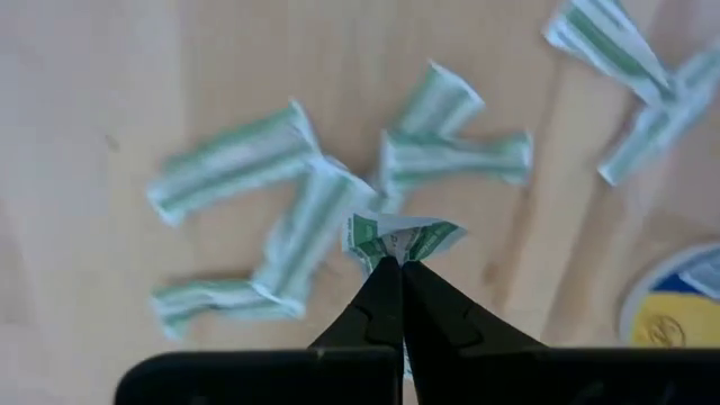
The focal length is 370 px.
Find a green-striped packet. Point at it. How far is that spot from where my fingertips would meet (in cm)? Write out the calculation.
Where the fingertips would meet: pixel (396, 269), depth ≈ 11.0 cm
Green-striped packet: pixel (259, 155), depth ≈ 18.6 cm
Ahead = object depth - fingertip depth = 18.6 - 11.0 = 7.6 cm
Right of the fingertips ≈ -6.3 cm
Down from the fingertips ≈ -4.5 cm
Straight-line distance = √(ahead² + right² + down²) = √(7.6² + (-6.3)² + (-4.5)²) = 10.8 cm
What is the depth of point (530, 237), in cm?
23.3
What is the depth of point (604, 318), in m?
0.27
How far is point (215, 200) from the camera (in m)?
0.20
